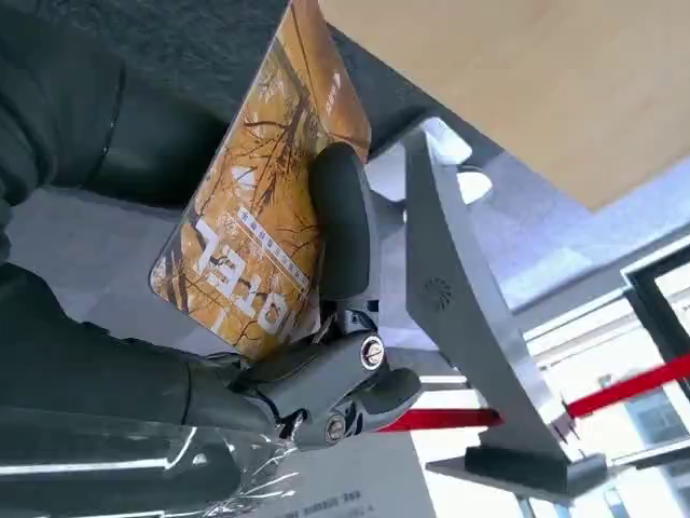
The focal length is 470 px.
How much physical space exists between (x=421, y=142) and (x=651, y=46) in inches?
45.03

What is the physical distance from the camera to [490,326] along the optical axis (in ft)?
3.723

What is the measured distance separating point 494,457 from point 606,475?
24.3 cm

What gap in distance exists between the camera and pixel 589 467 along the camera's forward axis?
1016 mm

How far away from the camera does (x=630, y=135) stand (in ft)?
1.329

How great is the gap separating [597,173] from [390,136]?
106.7 cm

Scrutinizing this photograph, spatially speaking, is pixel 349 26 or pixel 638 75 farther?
pixel 638 75

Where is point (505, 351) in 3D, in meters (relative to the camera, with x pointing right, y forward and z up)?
(0.377, 1.103, -0.217)

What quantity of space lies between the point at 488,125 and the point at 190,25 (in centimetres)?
87.4

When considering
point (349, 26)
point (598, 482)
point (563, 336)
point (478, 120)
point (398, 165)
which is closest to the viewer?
point (349, 26)

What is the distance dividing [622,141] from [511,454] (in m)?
0.837

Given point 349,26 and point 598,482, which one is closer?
point 349,26

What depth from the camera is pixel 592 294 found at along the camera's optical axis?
10.675 ft

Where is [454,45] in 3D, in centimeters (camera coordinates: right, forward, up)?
(6.2, 26.5, 12.1)

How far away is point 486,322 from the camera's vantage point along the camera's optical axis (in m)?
1.138

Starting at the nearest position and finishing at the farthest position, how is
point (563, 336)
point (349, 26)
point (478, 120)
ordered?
point (349, 26)
point (478, 120)
point (563, 336)

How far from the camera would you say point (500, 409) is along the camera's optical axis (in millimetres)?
1080

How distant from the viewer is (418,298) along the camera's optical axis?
1297mm

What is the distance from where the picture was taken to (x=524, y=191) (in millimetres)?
1992

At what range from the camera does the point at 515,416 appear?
1054 millimetres

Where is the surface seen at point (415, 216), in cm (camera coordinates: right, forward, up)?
(20.5, 136.4, 12.4)

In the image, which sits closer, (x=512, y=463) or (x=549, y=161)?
(x=549, y=161)

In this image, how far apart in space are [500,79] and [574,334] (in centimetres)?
377.2
